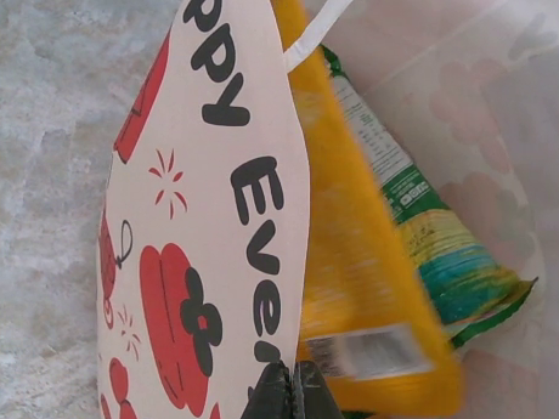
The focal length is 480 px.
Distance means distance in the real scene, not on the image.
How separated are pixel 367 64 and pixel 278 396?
0.627 feet

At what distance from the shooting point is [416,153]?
0.795ft

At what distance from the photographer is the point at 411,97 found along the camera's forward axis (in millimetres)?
230

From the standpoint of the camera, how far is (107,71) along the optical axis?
0.355 m

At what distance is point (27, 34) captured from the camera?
0.335m

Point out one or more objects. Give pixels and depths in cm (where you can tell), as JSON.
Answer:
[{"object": "orange packet", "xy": [365, 294]}, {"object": "paper bag", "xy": [207, 294], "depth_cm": 13.3}, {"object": "green packet", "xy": [444, 252], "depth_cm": 21.0}]

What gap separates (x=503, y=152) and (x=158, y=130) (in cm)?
14.6

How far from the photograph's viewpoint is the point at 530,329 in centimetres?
19.6

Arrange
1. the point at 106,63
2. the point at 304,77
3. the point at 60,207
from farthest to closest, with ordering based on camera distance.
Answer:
the point at 106,63 > the point at 60,207 > the point at 304,77

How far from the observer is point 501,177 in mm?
211

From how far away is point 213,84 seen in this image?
128 mm

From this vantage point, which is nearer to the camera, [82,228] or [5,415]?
[5,415]

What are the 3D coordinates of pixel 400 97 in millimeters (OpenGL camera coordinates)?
(59, 55, -234)

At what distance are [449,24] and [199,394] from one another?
0.169 meters

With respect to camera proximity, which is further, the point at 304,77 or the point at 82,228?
the point at 82,228

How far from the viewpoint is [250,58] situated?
4.52 inches

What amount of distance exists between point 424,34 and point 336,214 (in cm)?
10.3

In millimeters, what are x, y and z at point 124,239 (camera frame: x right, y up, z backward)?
(-65, -13, -200)
